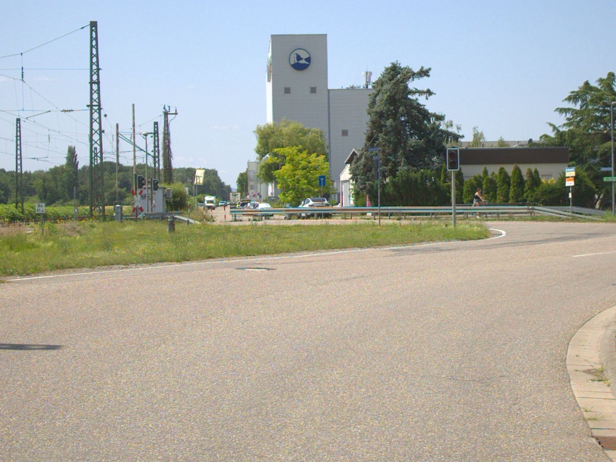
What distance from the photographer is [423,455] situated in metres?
8.05

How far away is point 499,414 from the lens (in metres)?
9.36

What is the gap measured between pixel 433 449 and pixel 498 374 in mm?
3231

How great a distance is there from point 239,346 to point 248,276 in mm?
9683

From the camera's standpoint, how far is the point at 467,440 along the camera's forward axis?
27.7 feet

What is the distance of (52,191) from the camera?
183 ft

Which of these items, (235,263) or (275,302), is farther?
(235,263)

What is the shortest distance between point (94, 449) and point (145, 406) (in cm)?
152

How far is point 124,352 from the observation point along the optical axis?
1267 centimetres

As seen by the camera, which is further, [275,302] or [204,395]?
[275,302]

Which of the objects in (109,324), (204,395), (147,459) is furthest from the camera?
(109,324)

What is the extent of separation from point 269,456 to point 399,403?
2.11m

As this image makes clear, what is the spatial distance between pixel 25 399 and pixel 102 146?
64.6 metres

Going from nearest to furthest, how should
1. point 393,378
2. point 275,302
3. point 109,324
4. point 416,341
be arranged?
point 393,378, point 416,341, point 109,324, point 275,302

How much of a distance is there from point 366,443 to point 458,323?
7.29 metres

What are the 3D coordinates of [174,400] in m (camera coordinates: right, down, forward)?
(-0.97, 1.22, 9.88)

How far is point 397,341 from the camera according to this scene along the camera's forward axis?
13569 millimetres

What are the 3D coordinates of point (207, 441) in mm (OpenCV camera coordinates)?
(-617, 1285, 8335)

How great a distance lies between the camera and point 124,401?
9880 millimetres

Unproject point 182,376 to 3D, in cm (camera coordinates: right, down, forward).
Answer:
(-103, 118, 1115)

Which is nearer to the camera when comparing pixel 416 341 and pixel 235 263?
pixel 416 341

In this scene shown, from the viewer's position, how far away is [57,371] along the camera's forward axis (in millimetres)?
11249

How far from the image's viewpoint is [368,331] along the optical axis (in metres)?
14.4
